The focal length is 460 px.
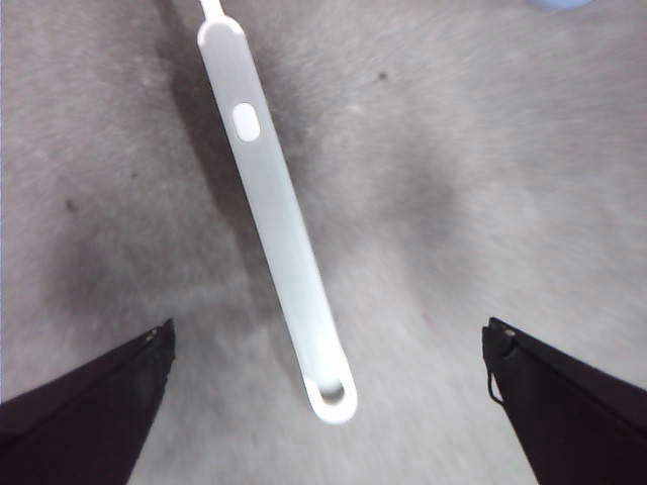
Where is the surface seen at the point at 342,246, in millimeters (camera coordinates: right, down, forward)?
(5, 1, 202)

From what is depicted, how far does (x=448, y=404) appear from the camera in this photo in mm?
199

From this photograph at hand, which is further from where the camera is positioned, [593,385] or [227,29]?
[227,29]

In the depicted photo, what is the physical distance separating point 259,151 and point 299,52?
51 millimetres

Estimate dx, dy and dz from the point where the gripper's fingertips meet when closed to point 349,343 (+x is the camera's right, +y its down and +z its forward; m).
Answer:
(0.007, 0.013, 0.075)

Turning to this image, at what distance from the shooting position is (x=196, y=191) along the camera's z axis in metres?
0.199

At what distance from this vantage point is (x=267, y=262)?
0.198 meters

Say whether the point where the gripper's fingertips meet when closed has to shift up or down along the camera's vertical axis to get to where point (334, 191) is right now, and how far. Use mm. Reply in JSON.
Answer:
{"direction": "up", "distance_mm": 53}

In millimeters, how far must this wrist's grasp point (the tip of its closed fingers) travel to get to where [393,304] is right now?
83

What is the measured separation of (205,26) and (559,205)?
0.178 m

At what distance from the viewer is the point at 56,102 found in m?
0.198

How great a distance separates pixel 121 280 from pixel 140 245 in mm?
16

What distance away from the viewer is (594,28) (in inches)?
9.01

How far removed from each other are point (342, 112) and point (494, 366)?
0.427 feet

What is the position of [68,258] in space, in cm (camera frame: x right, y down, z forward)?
(-10.9, 0.6, 19.1)

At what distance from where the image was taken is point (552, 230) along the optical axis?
0.698 ft

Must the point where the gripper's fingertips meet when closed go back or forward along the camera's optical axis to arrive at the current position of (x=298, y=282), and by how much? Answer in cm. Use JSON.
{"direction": "forward", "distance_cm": 7.4}

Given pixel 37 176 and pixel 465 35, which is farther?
pixel 465 35

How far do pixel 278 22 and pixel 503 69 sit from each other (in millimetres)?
108

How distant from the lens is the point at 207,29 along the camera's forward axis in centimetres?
20.0

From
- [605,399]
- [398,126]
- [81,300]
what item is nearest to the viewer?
[605,399]

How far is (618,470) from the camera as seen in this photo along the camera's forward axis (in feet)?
0.270

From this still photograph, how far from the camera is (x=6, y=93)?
0.196m

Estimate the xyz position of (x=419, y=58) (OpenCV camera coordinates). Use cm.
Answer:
(4.1, -8.7, 21.6)

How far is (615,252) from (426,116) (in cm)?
10.8

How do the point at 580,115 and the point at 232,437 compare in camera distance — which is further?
the point at 580,115

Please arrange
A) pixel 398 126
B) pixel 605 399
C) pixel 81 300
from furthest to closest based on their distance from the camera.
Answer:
pixel 398 126 → pixel 81 300 → pixel 605 399
